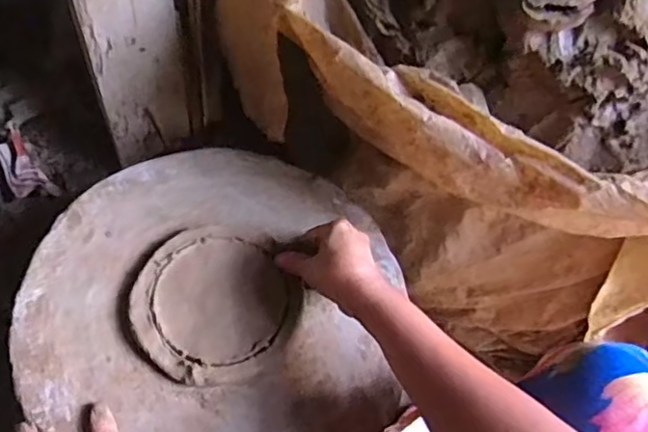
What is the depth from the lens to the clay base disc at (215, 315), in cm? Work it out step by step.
Opposite edges: (127, 307), (302, 307)
Physical size parallel to the image plane ≈ 15.8 cm
Size in pixels = 302 - 127 = 175 px
Focal length ≈ 580 px
Distance from the camera = focal length × physical size / size in pixels = 580 × 15.8 / 175 = 52.4 cm
